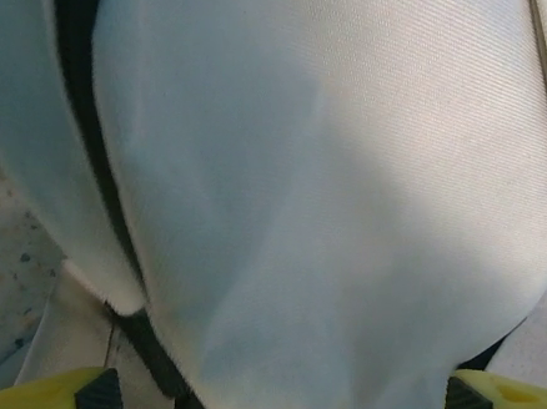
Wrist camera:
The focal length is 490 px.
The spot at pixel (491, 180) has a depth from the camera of 7.1 inches.
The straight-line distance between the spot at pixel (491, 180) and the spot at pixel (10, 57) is 6.3 inches.
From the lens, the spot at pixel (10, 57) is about 4.6 inches away.
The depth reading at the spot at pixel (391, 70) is 5.9 inches.
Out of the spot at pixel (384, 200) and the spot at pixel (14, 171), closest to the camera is the spot at pixel (14, 171).
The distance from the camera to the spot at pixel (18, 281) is 5.5 inches.
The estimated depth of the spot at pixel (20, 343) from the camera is 5.6 inches.
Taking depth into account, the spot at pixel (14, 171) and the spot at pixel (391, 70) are 4.4 inches apart.
